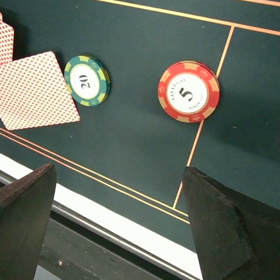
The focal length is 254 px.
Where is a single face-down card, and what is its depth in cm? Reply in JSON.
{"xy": [27, 89], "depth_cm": 22.2}
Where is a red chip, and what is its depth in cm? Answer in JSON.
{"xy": [190, 91], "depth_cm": 16.1}
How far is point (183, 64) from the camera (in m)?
0.156
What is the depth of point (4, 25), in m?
0.199
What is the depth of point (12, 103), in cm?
23.7
